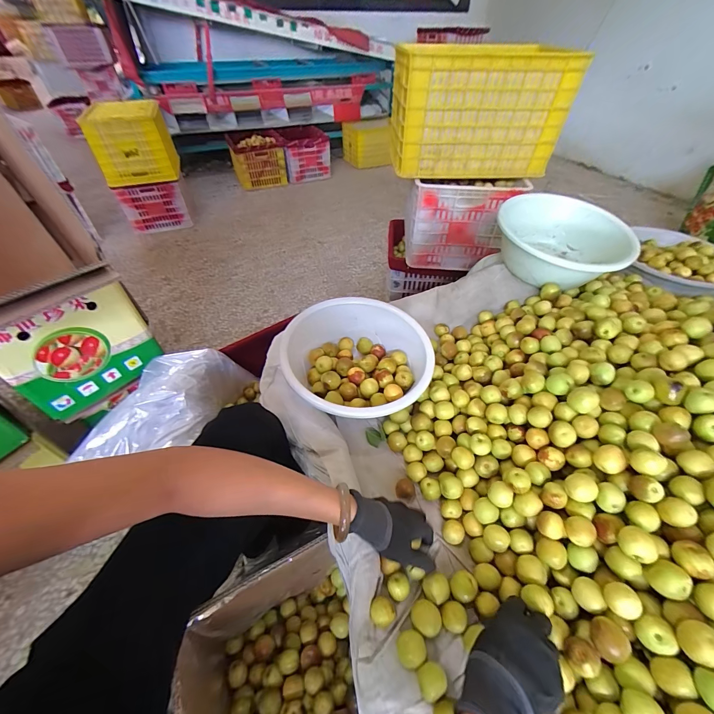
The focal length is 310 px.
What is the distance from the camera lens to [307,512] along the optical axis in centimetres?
37.4

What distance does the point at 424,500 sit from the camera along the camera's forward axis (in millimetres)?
507

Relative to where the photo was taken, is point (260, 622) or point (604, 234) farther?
point (604, 234)

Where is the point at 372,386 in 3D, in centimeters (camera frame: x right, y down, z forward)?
(3.0, 5.7, 60.3)

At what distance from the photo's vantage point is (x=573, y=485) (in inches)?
16.06

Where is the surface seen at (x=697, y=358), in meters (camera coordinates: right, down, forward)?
(0.506, 0.002, 0.466)

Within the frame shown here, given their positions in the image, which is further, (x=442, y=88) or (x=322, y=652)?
(x=442, y=88)

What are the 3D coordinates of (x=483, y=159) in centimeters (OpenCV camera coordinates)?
(38.6, -60.3, 96.1)

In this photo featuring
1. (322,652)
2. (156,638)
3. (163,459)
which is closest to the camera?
(163,459)

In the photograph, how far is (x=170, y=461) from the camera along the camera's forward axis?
33.6 centimetres

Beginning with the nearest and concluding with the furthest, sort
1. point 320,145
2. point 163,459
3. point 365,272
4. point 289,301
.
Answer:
point 163,459, point 289,301, point 365,272, point 320,145

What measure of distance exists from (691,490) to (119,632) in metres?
0.70

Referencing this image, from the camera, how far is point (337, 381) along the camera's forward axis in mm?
619

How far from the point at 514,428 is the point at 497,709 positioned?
332 millimetres

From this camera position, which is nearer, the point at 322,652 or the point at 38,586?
the point at 322,652

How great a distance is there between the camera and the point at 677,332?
0.51m

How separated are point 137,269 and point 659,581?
6.956ft

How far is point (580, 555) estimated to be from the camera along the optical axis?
394 millimetres

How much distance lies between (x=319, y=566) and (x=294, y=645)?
12.3 centimetres

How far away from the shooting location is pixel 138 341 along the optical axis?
752 mm

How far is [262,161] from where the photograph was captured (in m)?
2.24

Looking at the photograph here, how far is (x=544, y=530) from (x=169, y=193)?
7.289 feet

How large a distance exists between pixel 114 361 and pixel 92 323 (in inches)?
3.90
